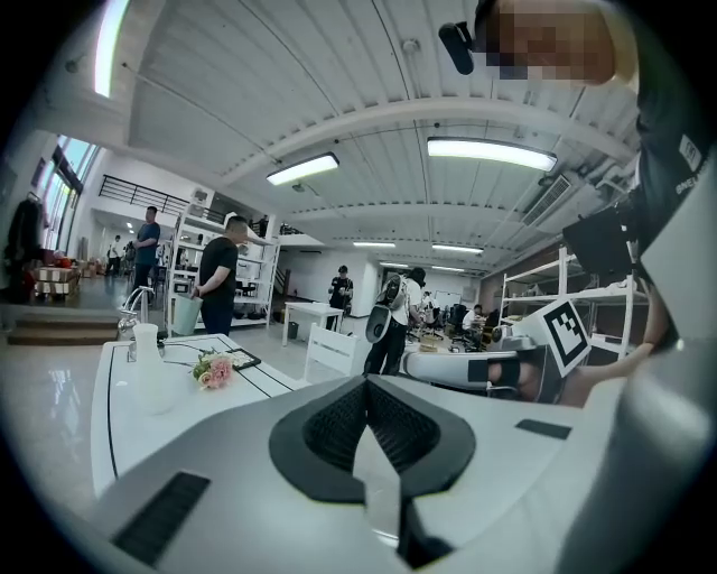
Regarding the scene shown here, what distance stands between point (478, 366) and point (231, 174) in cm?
372.3

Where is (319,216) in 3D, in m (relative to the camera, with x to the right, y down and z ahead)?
(-0.932, -1.661, 3.633)

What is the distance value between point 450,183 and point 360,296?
11.575 feet

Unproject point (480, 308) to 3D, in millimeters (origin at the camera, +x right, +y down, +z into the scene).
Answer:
(3346, 544, 4159)

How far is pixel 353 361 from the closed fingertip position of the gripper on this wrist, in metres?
0.95

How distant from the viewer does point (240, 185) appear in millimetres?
2636

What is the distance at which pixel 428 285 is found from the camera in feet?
15.66

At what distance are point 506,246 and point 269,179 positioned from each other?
17.234 feet

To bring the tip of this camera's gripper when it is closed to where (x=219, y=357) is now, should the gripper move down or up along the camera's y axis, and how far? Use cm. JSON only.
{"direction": "down", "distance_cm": 14.9}

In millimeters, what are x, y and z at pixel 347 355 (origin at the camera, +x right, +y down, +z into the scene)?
(-82, 425, 1036)

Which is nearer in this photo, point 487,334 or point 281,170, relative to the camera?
point 281,170

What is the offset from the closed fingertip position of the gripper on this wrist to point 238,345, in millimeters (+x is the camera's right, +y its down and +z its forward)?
(-592, 216, 572)

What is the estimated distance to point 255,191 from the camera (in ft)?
9.41

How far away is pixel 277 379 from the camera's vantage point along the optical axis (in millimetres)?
517

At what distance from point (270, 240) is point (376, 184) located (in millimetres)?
2480

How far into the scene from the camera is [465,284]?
4.51 metres

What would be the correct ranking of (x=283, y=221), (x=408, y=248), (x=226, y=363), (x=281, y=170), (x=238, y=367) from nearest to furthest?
(x=226, y=363) → (x=238, y=367) → (x=281, y=170) → (x=283, y=221) → (x=408, y=248)

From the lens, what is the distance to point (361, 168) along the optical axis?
2140mm

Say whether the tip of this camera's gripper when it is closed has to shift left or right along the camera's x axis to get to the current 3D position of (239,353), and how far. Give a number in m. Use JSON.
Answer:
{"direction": "left", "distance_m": 0.519}

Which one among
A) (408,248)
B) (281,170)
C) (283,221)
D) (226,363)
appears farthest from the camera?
(408,248)

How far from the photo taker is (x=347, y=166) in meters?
2.12

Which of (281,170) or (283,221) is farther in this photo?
(283,221)

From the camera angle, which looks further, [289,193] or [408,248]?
[408,248]

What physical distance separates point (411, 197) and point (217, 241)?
286.4 centimetres

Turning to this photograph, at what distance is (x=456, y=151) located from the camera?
3.830 ft

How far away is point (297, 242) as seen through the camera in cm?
494.4

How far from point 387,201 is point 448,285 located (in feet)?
10.15
